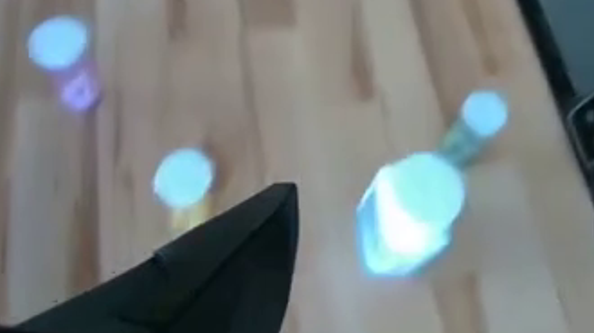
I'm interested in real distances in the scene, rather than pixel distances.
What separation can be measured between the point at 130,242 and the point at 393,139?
0.562ft

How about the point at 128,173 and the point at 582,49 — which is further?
the point at 582,49

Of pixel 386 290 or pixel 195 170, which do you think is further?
pixel 386 290

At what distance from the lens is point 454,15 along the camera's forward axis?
437 millimetres

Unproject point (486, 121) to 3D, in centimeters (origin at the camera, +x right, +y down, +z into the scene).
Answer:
(11.3, -2.6, 33.5)

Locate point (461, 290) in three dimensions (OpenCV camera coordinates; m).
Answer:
(0.102, 0.077, 0.357)

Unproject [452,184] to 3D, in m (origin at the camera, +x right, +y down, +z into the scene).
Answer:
(0.079, 0.009, 0.290)

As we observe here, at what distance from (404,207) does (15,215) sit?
0.214 m

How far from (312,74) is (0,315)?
22.1 centimetres

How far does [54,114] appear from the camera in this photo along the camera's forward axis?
1.241 ft

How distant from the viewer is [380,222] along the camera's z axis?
0.306m

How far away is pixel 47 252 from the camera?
1.140 feet

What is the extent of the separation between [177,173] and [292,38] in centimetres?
15.4

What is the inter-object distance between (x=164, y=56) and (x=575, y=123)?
286 mm

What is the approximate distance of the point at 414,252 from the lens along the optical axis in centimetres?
30.6

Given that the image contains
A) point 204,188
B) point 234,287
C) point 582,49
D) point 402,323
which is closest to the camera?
point 234,287

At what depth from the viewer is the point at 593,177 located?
38.7cm

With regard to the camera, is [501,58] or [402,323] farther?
[501,58]

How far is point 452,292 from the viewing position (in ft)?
1.168

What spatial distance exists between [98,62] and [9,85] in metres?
0.050

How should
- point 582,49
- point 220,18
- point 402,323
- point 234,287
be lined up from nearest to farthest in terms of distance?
1. point 234,287
2. point 402,323
3. point 220,18
4. point 582,49

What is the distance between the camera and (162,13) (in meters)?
0.412

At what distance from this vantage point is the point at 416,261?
1.065 feet
